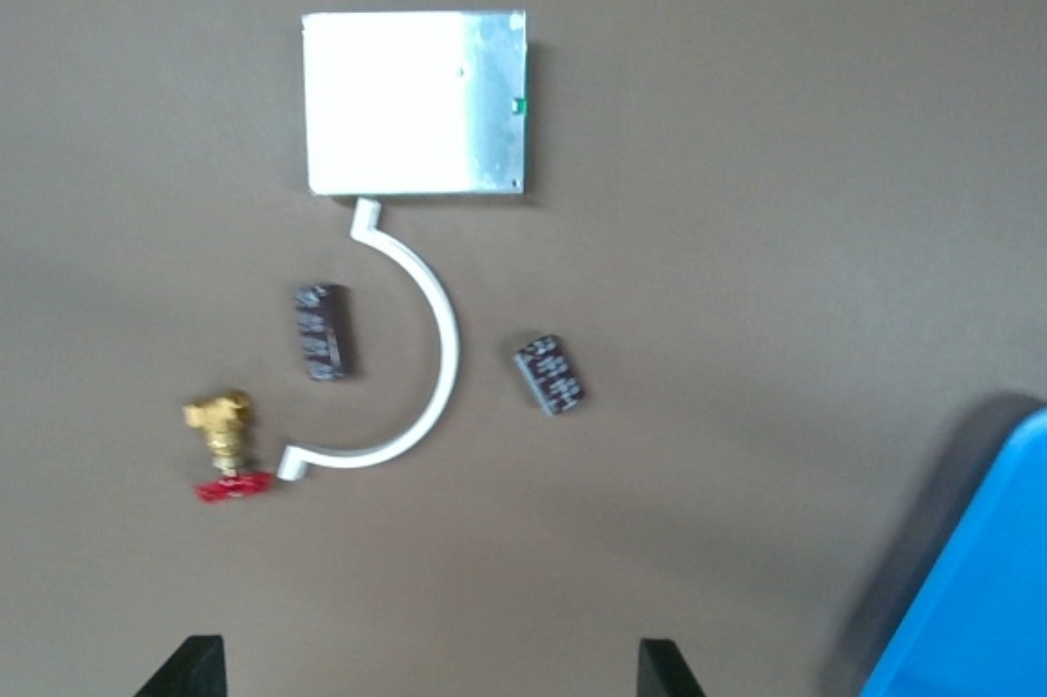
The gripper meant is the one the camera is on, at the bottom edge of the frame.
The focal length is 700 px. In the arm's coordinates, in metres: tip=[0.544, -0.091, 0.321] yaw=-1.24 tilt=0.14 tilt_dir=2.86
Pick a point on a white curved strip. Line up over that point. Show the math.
White curved strip: at (298, 457)
Going straight down, the gripper lands at: (497, 407)
Gap right in the image ≈ -0.137 m
Gap up in the image ≈ -0.031 m
Image right, in the arm's axes = (cos(yaw), sin(yaw)) = (cos(-1.24), sin(-1.24)) = (0.325, -0.946)
Image up, in the arm's axes = (-sin(yaw), cos(yaw)) = (0.946, 0.325)
Move = gap right × image right + gap up × image up = -0.137 × (0.325, -0.946) + (-0.031) × (0.946, 0.325) = (-0.074, 0.120) m
New position = tip + move = (0.544, -0.091) + (-0.074, 0.120) = (0.470, 0.029) m
Length of the move = √((-0.074)² + 0.120²) = 0.141 m
Already lined up (within 0.02 m)? 0.141 ≥ 0.02, so no
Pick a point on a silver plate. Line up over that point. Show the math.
Silver plate: at (416, 96)
Going straight down, the gripper lands at: (497, 407)
Gap right in the image ≈ -0.042 m
Gap up in the image ≈ 0.194 m
Image right, in the arm's axes = (cos(yaw), sin(yaw)) = (cos(-1.24), sin(-1.24)) = (0.325, -0.946)
Image up, in the arm's axes = (-sin(yaw), cos(yaw)) = (0.946, 0.325)
Move = gap right × image right + gap up × image up = -0.042 × (0.325, -0.946) + 0.194 × (0.946, 0.325) = (0.170, 0.103) m
New position = tip + move = (0.544, -0.091) + (0.170, 0.103) = (0.714, 0.012) m
Length of the move = √(0.170² + 0.103²) = 0.199 m
Already lined up (within 0.02 m)? 0.199 ≥ 0.02, so no
